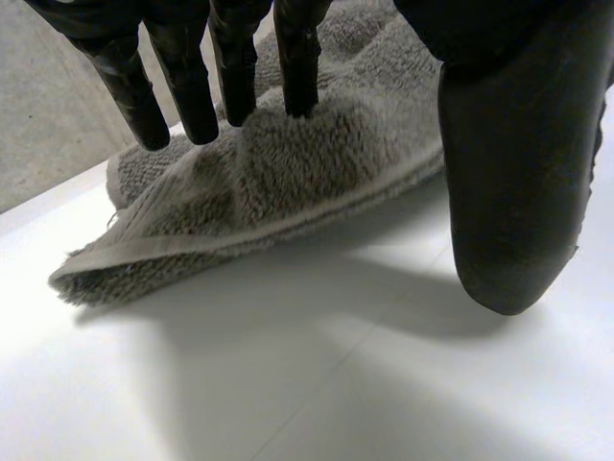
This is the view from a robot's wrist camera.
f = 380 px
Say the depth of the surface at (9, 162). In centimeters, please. 46.8cm
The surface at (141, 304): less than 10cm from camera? no
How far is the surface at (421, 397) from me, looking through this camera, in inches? 6.7in
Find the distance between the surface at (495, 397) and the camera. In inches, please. 6.5in
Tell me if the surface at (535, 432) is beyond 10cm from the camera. yes
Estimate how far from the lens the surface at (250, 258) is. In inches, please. 10.5in
